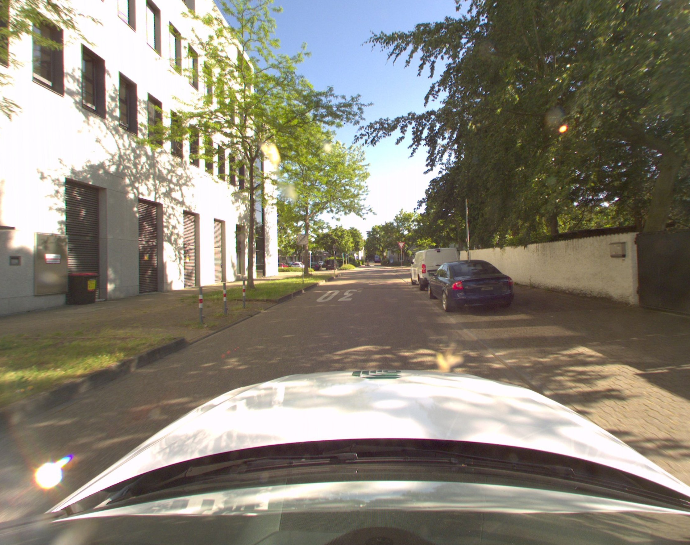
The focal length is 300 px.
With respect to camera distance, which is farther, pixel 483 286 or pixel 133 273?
pixel 133 273

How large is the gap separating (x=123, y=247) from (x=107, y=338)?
839 cm

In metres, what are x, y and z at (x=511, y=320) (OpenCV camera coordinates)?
(3.91, 1.10, 6.72)

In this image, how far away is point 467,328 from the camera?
6334mm

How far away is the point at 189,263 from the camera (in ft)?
58.1

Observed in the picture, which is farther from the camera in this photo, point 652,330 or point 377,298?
point 377,298

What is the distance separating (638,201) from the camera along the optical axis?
28.8 ft

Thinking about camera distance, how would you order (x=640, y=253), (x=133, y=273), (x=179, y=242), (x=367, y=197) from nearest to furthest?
(x=640, y=253)
(x=133, y=273)
(x=179, y=242)
(x=367, y=197)

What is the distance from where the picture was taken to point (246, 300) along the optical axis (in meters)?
11.6

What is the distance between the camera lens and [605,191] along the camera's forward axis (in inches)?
390

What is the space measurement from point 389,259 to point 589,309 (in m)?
61.9

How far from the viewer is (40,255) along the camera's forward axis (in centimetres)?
1010

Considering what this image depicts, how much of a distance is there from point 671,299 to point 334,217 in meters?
25.1

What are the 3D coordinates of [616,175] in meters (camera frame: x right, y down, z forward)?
(8.75, -3.06, 8.69)

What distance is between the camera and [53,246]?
34.1 feet

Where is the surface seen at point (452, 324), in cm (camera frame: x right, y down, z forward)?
(256, 120, 686)

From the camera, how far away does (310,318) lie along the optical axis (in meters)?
8.26

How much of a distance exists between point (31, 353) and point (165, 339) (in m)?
1.82

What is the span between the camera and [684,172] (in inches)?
278

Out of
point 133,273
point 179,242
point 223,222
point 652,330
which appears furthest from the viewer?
point 223,222

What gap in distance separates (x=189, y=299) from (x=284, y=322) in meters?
6.03

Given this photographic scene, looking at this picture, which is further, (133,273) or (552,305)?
(133,273)

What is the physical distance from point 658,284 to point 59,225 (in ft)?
56.1
